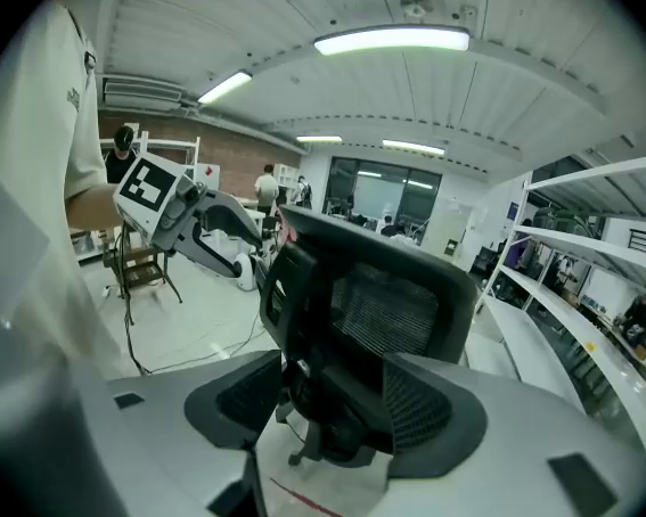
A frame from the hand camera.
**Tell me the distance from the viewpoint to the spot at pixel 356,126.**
About 300.1 cm

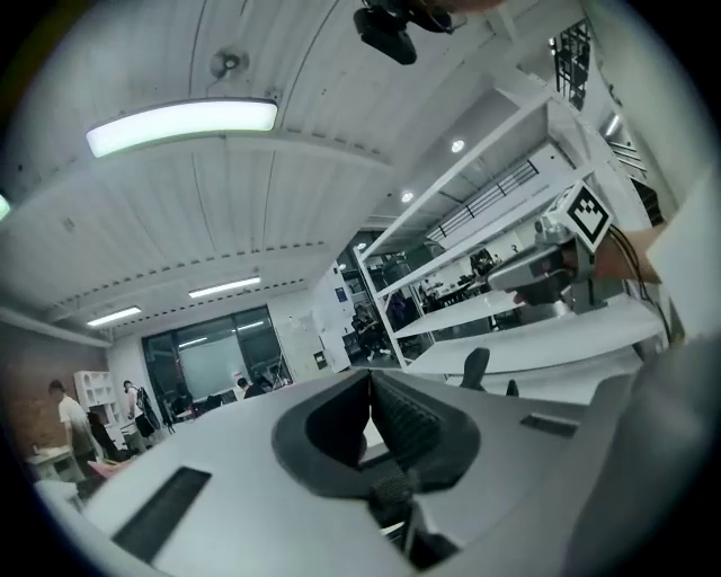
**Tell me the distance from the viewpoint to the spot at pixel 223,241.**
About 193.6 cm

